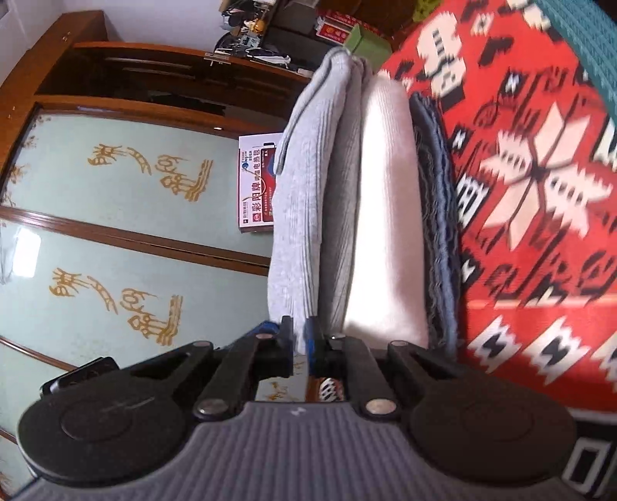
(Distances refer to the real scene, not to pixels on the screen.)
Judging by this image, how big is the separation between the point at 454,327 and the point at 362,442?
11.7cm

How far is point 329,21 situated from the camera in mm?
1365

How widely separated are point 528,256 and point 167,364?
159mm

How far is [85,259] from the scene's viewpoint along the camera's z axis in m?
1.256

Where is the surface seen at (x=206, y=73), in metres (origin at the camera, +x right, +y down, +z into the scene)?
(-0.759, -1.510, 1.969)

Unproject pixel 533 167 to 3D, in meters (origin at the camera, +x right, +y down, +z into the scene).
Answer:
(0.125, -0.045, 0.109)

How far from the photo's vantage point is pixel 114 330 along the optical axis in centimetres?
126.8

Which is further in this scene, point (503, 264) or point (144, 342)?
point (144, 342)

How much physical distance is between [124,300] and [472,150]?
158.1cm

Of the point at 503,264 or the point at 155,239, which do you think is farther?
the point at 155,239

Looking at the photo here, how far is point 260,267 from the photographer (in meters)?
1.508

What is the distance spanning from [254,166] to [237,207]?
0.243m

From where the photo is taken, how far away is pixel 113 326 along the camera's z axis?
1.268 meters

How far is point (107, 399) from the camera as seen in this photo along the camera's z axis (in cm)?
4.8

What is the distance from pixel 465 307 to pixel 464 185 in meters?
0.078

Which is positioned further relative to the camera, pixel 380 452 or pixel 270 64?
pixel 270 64

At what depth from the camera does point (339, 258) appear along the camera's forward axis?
0.497ft

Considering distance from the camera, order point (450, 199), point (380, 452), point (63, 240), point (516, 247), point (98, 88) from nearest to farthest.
point (380, 452), point (516, 247), point (450, 199), point (63, 240), point (98, 88)

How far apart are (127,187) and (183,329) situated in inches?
33.82

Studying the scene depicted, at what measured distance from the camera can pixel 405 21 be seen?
3.675 ft

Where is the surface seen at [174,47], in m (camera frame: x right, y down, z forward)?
(-0.868, -1.447, 1.489)

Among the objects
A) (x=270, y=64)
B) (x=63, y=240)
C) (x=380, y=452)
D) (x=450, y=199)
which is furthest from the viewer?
(x=270, y=64)

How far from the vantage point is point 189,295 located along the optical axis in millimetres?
1412
